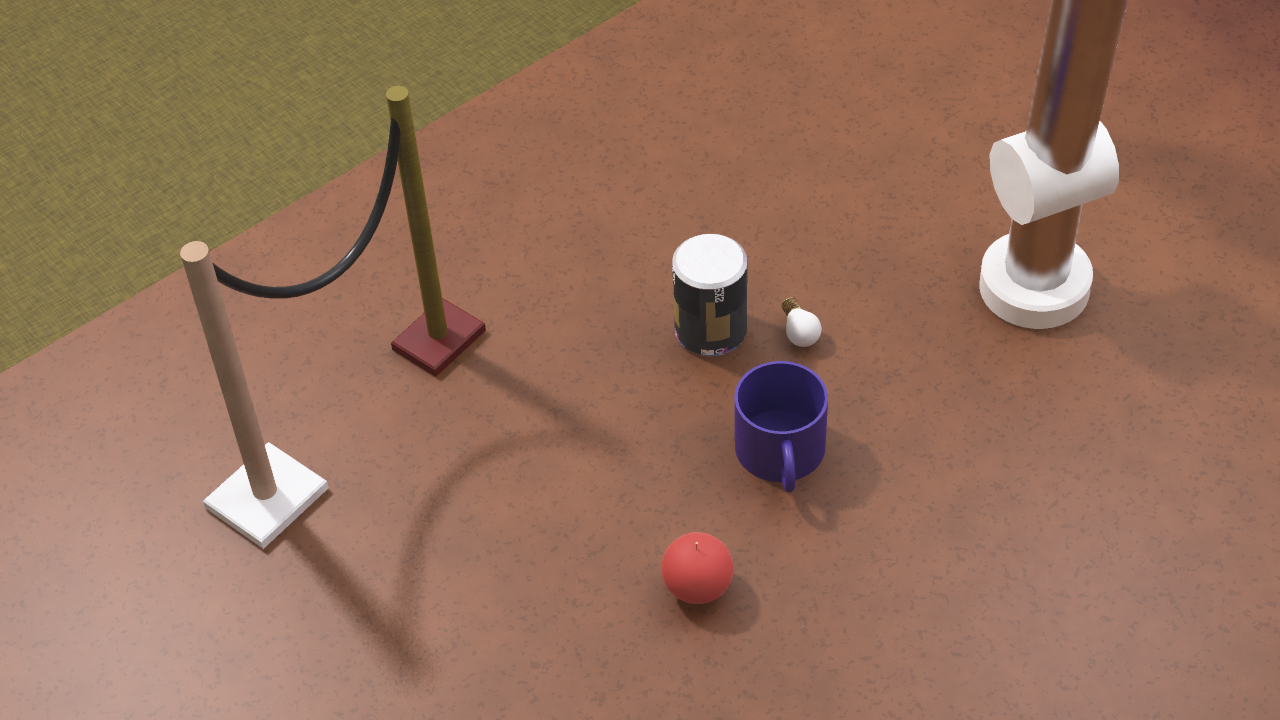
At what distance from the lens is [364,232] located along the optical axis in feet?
6.39

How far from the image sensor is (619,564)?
1.96 metres

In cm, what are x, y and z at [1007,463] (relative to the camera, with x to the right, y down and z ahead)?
(35.5, 10.0, 202.3)

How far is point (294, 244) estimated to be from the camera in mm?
2244

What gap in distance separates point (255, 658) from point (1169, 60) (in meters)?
1.22

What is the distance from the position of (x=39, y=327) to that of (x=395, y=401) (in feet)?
4.08

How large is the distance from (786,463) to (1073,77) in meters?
0.44

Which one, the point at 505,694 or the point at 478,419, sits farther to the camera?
the point at 478,419

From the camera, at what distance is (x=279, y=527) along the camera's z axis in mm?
1993

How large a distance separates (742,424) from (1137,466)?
0.39m

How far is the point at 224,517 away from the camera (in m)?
2.00

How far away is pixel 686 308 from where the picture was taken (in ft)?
6.81

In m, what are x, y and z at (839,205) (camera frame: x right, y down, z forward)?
(0.215, -0.166, 2.251)

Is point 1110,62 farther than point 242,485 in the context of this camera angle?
No

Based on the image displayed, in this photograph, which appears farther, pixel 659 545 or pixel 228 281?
pixel 659 545

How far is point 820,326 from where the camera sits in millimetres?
2111

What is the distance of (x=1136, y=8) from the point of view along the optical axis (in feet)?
7.99
